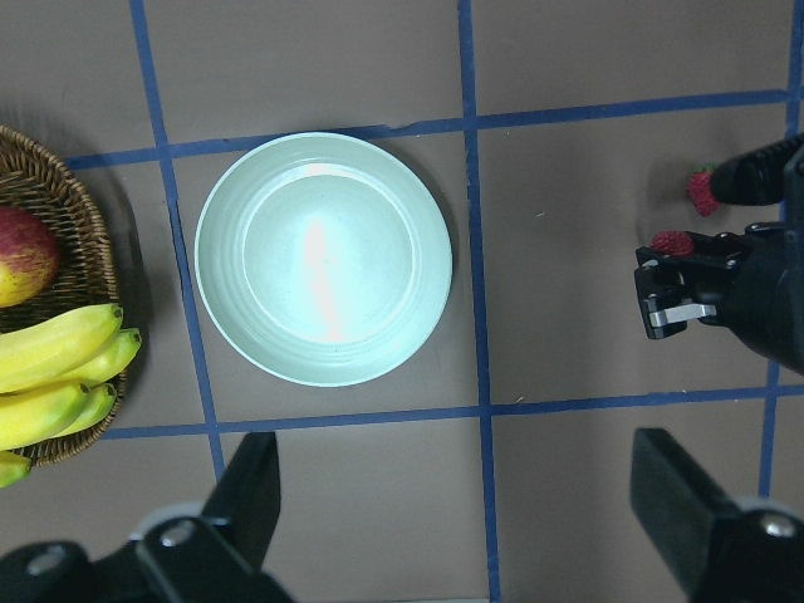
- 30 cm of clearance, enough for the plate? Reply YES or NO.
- YES
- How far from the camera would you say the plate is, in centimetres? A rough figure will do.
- 46 cm
